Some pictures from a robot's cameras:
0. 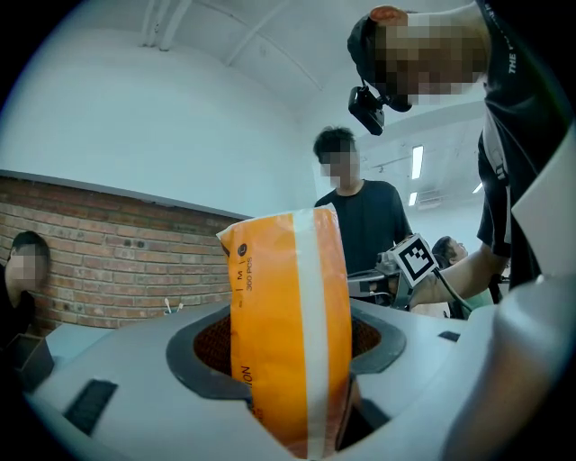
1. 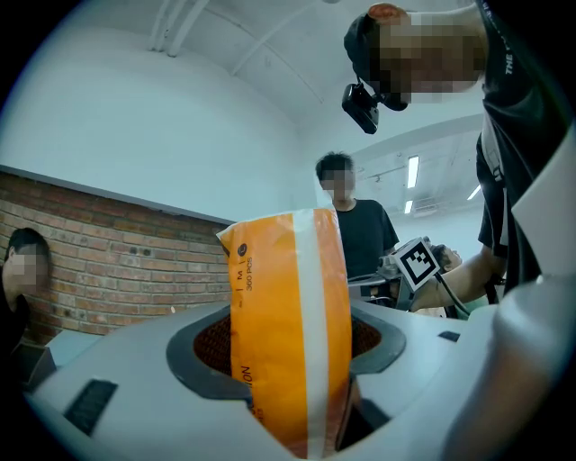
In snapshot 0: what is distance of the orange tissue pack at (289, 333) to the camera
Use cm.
Approximately 6.8 cm.
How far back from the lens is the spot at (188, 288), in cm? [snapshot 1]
Approximately 62.7 cm.
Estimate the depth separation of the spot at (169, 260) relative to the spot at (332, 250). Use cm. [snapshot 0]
Approximately 50.6 cm.
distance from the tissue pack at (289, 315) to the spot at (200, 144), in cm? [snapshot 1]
Approximately 101.0 cm.
